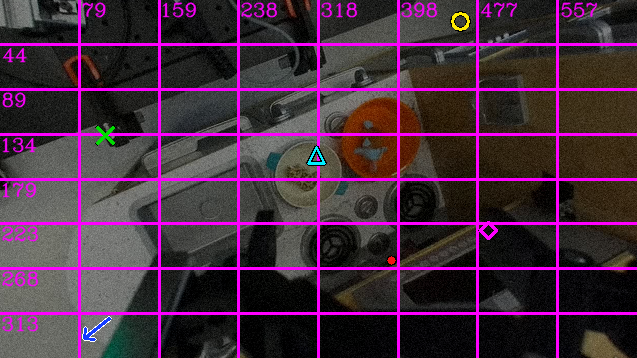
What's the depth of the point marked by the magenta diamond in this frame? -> around 15.4 centimeters
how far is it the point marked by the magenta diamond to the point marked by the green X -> around 42.6 centimeters
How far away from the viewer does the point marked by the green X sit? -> around 43.2 centimeters
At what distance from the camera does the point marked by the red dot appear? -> around 86.3 centimeters
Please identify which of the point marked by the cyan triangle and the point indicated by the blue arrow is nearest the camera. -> the point marked by the cyan triangle
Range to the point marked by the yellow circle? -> around 138.9 centimeters
